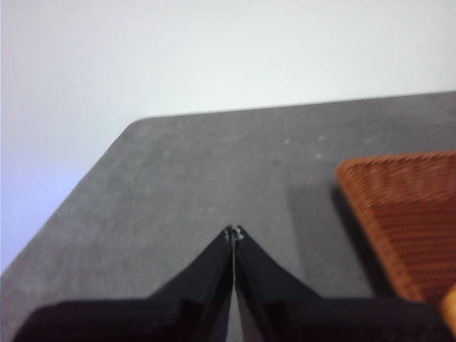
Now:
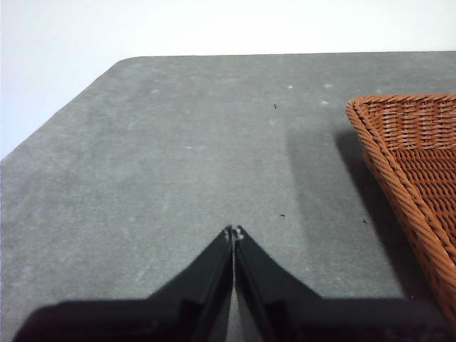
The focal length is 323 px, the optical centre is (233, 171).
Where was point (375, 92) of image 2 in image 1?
[364, 144]
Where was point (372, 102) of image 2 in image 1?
[359, 165]
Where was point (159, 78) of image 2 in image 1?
[169, 139]
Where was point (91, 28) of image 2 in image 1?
[105, 96]
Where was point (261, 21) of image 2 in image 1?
[257, 80]
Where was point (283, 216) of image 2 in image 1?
hidden
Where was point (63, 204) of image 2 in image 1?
[95, 274]
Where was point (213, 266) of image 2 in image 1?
on the gripper
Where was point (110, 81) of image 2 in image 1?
[125, 145]
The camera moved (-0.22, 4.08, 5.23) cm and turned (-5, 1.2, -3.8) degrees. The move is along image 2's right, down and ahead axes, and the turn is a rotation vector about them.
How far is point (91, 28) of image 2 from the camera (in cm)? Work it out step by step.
Same point in image 1: (105, 96)
Lens distortion: small
Without the rotation = (105, 96) rotated by (5, -1.2, 3.8) degrees = (100, 56)
Parallax in y = 56 - 28 = 28 px
Pixels from centre = 56 - 171 = -115 px
Depth = (focal length * move down - pixels from centre * move ahead) / parallax = (323 * 4.08 - (-115) * 5.23) / 28 = (1317.84 - (-601.45)) / 28 = 1919.29 / 28 = 68.5 cm
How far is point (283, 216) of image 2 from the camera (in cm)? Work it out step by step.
Same point in image 1: hidden, so can't triangulate
Depth by eye: about 30.0 cm
